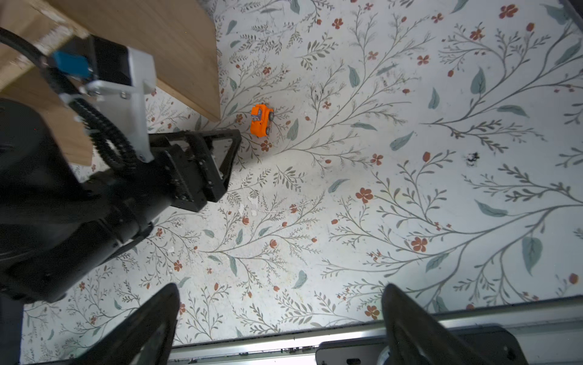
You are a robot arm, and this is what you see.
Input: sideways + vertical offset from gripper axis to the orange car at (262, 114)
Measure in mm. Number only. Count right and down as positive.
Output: (-25, -27)
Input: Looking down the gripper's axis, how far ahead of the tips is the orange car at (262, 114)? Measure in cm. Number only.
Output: 26
